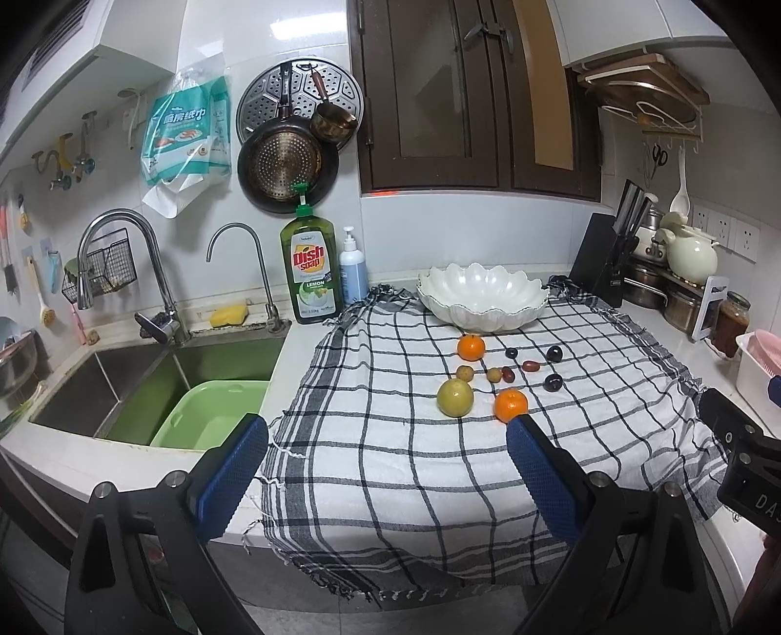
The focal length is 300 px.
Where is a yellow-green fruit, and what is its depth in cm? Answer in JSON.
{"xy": [454, 397], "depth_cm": 36.1}
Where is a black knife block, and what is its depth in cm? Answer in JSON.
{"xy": [600, 259], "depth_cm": 59.9}
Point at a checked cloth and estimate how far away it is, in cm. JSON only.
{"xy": [402, 497], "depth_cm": 27.5}
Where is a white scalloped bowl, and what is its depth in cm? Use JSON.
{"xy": [476, 298], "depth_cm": 68.9}
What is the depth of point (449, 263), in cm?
73.9
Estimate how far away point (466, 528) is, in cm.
24.2
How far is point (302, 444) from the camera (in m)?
0.345
